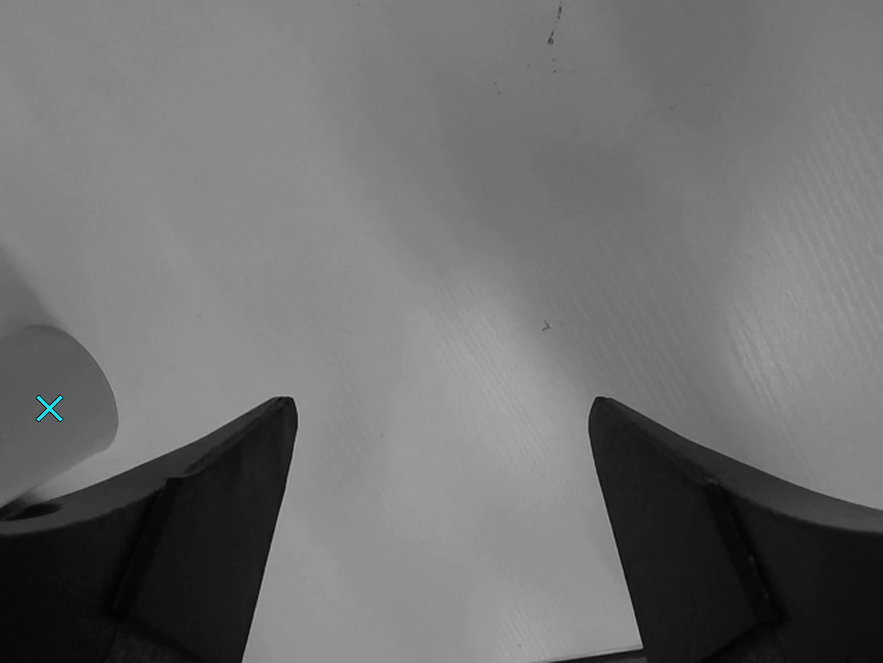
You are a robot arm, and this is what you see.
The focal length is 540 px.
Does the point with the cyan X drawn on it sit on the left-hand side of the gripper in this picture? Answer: Yep
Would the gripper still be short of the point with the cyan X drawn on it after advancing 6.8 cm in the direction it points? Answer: Yep
